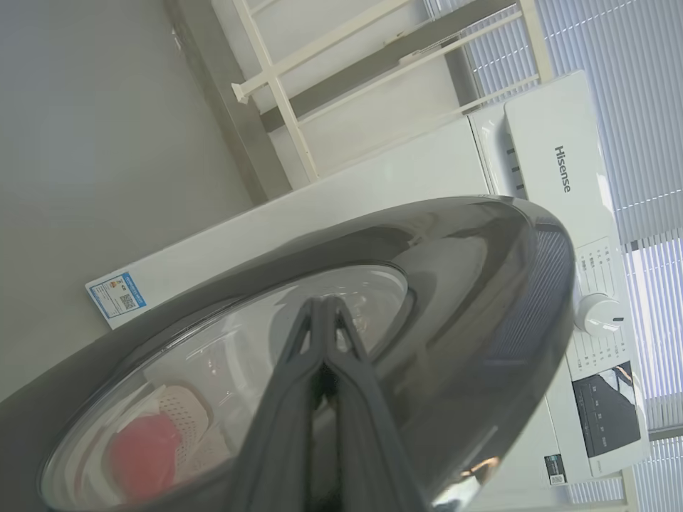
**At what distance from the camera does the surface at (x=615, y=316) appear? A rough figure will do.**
364 mm.

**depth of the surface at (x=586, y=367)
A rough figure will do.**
387 mm.

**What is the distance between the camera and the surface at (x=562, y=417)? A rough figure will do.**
408 mm.

